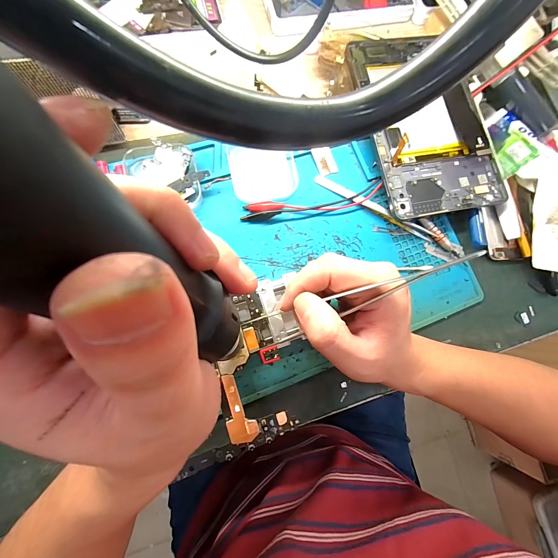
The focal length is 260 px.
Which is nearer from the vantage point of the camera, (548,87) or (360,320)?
(360,320)

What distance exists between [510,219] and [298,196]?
0.226 meters

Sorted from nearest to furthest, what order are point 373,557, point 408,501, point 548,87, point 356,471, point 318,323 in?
point 318,323 < point 373,557 < point 408,501 < point 356,471 < point 548,87

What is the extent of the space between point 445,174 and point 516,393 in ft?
0.698

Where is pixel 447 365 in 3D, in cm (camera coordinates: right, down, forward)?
(13.1, 6.8, 20.4)

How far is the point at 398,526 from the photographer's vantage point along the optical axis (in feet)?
0.732

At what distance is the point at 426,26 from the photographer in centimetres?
32.8

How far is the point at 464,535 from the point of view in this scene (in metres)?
0.206

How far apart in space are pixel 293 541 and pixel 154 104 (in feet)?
0.977

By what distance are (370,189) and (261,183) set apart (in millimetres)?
112

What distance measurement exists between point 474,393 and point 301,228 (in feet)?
0.653

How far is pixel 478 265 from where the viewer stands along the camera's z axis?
279mm

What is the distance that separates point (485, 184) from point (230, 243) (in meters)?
0.273

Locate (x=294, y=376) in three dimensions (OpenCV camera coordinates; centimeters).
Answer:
(1.4, 8.9, 24.0)

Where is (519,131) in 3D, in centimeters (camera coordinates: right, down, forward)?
(26.3, -16.1, 28.7)

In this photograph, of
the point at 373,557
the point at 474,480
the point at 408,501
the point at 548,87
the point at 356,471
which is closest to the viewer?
the point at 373,557

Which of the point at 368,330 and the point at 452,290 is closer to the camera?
the point at 368,330

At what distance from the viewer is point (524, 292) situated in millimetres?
283

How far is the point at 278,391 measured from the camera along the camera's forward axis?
241 mm

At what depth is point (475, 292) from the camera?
0.272 meters

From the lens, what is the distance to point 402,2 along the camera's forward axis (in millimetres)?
324

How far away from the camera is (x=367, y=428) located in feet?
1.466

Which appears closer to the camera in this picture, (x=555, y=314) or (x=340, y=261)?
(x=340, y=261)
